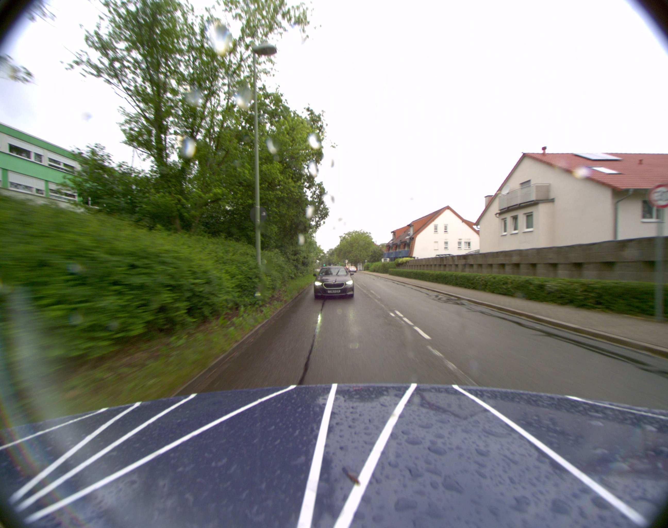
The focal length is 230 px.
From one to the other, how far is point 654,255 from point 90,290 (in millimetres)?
11970

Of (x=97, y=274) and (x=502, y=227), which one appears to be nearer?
(x=97, y=274)

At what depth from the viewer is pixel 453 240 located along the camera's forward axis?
39498 millimetres

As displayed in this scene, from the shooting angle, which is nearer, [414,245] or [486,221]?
[486,221]

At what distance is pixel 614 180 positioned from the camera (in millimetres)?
13646

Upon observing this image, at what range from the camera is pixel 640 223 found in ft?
43.1

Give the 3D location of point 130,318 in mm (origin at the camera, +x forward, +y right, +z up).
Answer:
(3335, -2911, -739)

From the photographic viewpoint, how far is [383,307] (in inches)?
347

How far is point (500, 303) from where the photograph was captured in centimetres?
909

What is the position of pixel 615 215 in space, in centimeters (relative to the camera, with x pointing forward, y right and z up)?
(1300, 1551, 283)

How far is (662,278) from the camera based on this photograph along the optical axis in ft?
20.1

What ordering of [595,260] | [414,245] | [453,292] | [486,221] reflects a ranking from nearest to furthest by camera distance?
[595,260] → [453,292] → [486,221] → [414,245]

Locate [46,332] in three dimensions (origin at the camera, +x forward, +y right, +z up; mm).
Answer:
(2393, -2944, -673)

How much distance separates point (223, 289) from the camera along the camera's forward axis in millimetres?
6208

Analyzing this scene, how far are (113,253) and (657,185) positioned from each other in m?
23.7

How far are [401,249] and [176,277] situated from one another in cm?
4315

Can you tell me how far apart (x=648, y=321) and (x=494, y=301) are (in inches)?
160

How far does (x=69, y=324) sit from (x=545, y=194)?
23.6 meters

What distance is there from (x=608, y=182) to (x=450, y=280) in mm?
9996

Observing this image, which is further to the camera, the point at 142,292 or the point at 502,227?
the point at 502,227

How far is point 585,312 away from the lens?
7121 millimetres

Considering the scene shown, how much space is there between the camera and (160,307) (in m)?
3.81

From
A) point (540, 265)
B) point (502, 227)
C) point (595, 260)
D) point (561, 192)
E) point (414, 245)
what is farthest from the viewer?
point (414, 245)
